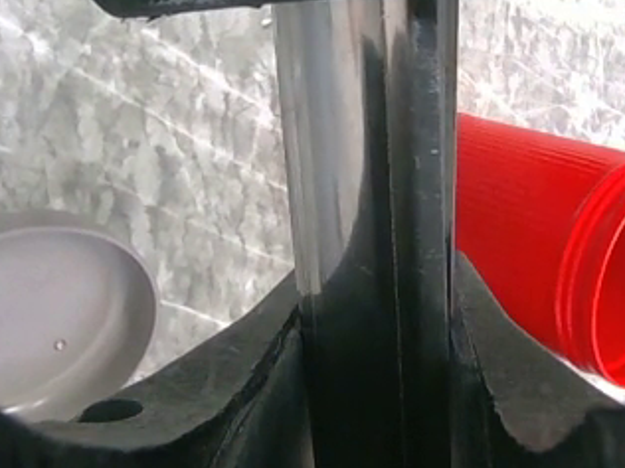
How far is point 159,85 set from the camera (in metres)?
0.348

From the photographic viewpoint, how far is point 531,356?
0.090 metres

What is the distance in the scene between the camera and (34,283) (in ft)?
1.089

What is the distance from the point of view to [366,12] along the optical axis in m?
0.079

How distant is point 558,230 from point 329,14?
27.3 centimetres

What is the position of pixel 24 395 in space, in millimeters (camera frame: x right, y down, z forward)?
(-121, 68, 353)

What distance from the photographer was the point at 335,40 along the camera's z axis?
80 mm

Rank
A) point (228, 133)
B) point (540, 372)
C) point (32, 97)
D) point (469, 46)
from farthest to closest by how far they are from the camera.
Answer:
point (469, 46) → point (228, 133) → point (32, 97) → point (540, 372)

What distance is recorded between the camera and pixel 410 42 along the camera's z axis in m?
0.080

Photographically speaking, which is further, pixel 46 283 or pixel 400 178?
pixel 46 283

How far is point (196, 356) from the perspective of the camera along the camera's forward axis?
0.096 metres

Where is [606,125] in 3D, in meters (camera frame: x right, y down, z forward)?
(0.209, -0.077, 0.530)

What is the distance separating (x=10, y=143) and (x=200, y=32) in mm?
92

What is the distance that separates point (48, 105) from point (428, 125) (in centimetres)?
27.4

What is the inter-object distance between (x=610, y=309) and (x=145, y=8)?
367mm

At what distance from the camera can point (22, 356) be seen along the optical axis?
345mm

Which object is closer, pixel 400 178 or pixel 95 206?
pixel 400 178

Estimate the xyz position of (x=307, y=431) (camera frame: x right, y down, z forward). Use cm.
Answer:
(0.0, 2.9, 12.0)

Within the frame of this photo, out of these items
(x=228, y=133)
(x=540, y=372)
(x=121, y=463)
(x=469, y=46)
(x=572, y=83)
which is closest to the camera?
(x=121, y=463)

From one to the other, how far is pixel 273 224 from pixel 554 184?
143 millimetres

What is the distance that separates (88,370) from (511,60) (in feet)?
0.960

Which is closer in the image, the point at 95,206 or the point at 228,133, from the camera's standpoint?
the point at 95,206

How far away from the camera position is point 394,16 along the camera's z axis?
0.080m
